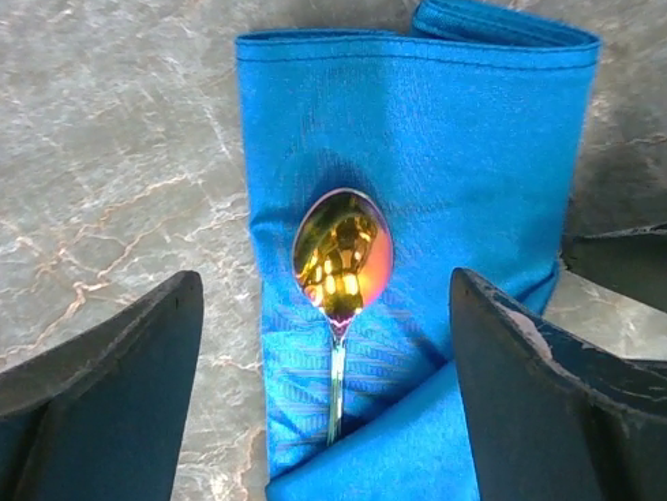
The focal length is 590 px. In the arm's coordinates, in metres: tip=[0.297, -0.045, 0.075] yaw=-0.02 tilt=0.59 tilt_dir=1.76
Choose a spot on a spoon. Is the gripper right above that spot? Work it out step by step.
Spoon: at (344, 246)
Spot straight below the gripper: (342, 228)
Error right in the picture ≈ 0.000 m
Error up in the picture ≈ -0.006 m
Picture right, in the arm's axes = (cos(yaw), sin(yaw)) = (cos(-0.02), sin(-0.02)) = (1.000, -0.020)
Picture up, in the arm's axes = (-sin(yaw), cos(yaw)) = (0.020, 1.000)
Move = error right × picture right + error up × picture up = 0.000 × (1.000, -0.020) + (-0.006) × (0.020, 1.000) = (0.000, -0.006) m
Target = tip + move = (0.297, -0.045) + (0.000, -0.006) = (0.297, -0.051) m
Length of the move = √(0.000² + (-0.006)²) = 0.006 m
Lined up (within 0.02 m)? 0.006 < 0.02, so yes
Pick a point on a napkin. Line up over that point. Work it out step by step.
Napkin: at (428, 118)
Spot straight below the gripper: (342, 228)
Error right in the picture ≈ 0.025 m
Error up in the picture ≈ 0.035 m
Picture right, in the arm's axes = (cos(yaw), sin(yaw)) = (cos(-0.02), sin(-0.02)) = (1.000, -0.020)
Picture up, in the arm's axes = (-sin(yaw), cos(yaw)) = (0.020, 1.000)
Move = error right × picture right + error up × picture up = 0.025 × (1.000, -0.020) + 0.035 × (0.020, 1.000) = (0.026, 0.035) m
Target = tip + move = (0.297, -0.045) + (0.026, 0.035) = (0.323, -0.010) m
Length of the move = √(0.026² + 0.035²) = 0.044 m
Already lined up (within 0.02 m)? 0.044 ≥ 0.02, so no
